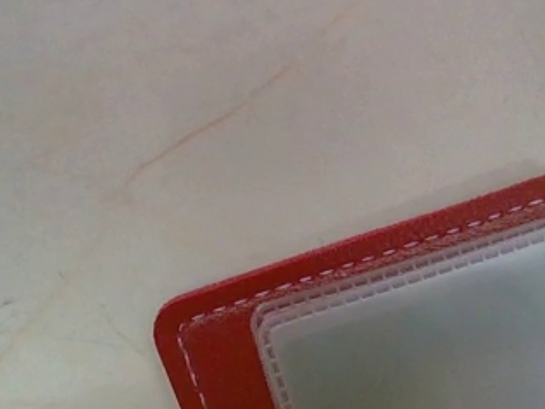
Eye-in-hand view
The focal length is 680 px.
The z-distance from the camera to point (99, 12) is 0.090 meters.
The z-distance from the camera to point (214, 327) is 0.092 meters.
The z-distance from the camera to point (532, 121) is 0.090 meters.
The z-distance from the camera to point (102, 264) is 0.092 meters.
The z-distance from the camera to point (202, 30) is 0.090 meters.
